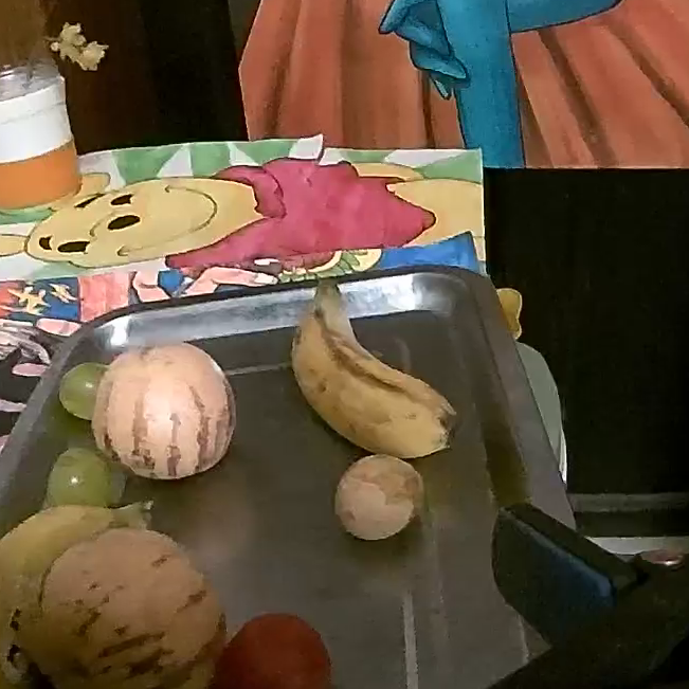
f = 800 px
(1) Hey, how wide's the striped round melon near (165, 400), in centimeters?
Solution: 5.0 centimeters
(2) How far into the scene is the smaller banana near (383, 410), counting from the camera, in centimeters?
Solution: 27.0 centimeters
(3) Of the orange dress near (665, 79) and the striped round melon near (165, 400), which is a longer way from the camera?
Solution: the orange dress
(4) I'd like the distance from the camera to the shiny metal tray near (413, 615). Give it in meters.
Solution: 0.222 meters
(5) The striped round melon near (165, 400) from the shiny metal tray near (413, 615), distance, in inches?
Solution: 4.4 inches
